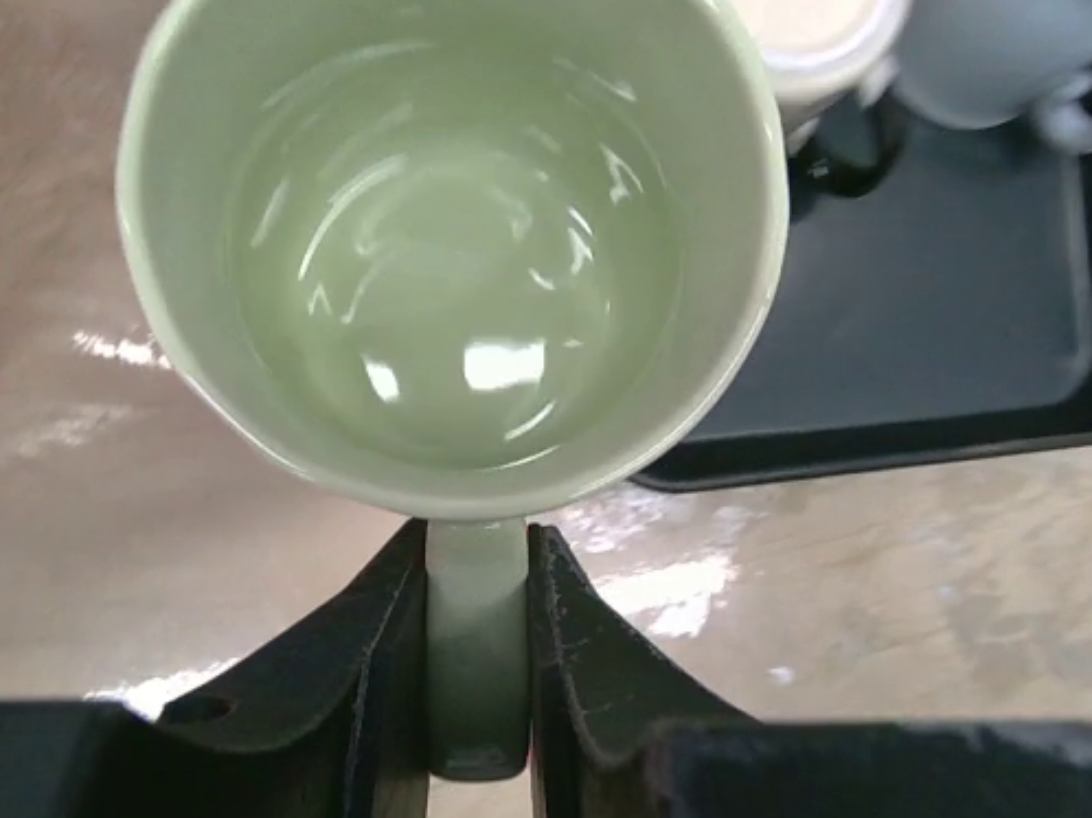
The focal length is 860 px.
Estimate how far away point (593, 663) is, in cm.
8.6
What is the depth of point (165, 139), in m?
0.111
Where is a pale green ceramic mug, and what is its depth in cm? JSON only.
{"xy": [452, 163], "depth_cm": 15.9}
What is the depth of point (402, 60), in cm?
14.2
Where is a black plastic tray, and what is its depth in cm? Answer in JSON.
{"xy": [963, 312], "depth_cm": 34.4}
